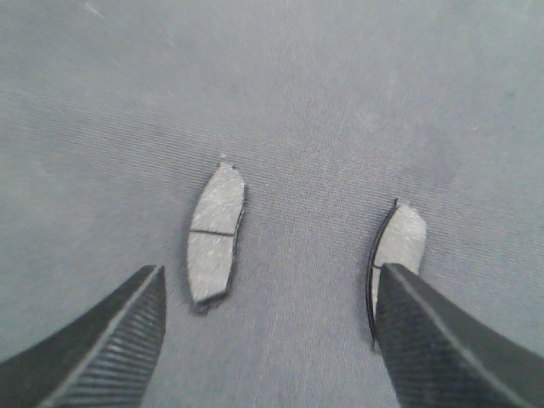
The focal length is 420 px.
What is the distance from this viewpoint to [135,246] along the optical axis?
31.6cm

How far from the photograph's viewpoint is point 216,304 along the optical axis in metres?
0.30

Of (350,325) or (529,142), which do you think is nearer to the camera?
(350,325)

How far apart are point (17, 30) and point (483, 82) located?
1.370 ft

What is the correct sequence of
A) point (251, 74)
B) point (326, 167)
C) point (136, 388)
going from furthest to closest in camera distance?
1. point (251, 74)
2. point (326, 167)
3. point (136, 388)

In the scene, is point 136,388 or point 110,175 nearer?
point 136,388

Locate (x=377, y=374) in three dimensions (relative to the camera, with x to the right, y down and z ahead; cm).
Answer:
(7.5, 12.8, 29.5)

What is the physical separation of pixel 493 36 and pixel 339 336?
1.027 feet

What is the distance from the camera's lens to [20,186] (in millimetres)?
327

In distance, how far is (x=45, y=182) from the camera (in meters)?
0.33

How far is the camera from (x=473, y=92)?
377 mm

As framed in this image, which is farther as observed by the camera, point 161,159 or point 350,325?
point 161,159

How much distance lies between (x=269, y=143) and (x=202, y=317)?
0.482ft

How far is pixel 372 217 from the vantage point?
33.2 cm

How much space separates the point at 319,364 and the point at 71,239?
20.2 centimetres

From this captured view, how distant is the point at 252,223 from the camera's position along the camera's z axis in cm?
32.6

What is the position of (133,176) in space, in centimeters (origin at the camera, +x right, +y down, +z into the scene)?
(-10.8, -1.1, 33.4)

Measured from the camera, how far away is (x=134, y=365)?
9.5 centimetres

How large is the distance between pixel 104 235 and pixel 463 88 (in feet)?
1.07

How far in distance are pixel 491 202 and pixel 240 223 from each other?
0.667 feet

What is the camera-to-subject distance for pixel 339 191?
338 millimetres

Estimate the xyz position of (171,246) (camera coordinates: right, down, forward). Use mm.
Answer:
(-75, 42, 317)

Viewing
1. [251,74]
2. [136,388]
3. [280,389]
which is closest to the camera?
[136,388]
